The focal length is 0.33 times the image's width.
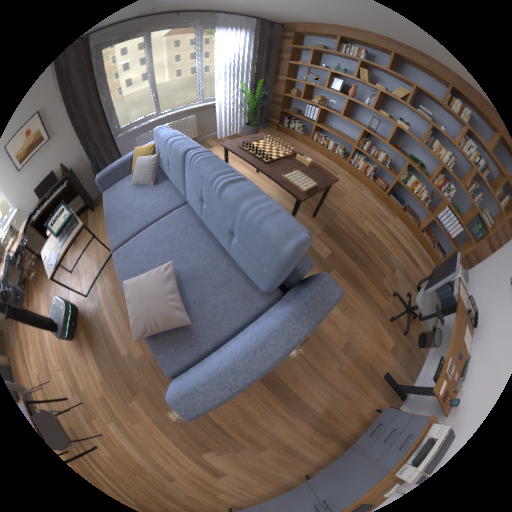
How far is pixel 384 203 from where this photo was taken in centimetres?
233.3

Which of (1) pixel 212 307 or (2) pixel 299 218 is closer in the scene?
(1) pixel 212 307

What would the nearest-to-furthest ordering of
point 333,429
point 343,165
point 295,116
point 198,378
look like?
point 198,378 < point 333,429 < point 343,165 < point 295,116

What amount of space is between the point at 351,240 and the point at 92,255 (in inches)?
129.78

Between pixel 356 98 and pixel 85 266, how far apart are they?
4.855 meters

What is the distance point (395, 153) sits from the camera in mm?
1803

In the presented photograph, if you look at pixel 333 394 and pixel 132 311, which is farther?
pixel 333 394

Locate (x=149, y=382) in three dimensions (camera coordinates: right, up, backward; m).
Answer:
(-0.940, -1.117, -0.990)

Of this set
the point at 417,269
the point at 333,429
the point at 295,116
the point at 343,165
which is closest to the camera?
the point at 333,429

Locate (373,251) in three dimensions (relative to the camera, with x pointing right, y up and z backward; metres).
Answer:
(1.502, 0.058, -1.810)

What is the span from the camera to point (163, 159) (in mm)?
1251

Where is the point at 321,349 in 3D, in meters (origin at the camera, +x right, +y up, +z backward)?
(0.582, -0.831, -1.274)

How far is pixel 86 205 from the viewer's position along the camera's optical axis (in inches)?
67.55

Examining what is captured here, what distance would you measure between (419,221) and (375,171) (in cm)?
125.2

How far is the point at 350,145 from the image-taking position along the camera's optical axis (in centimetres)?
241.9

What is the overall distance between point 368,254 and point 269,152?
64.58 inches

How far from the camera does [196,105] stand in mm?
2021

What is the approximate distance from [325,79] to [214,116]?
2.284 meters

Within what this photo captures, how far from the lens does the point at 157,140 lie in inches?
47.71

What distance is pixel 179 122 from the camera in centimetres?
202.4

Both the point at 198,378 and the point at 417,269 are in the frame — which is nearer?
the point at 198,378

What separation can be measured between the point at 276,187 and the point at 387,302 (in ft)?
6.642

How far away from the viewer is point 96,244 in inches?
60.29
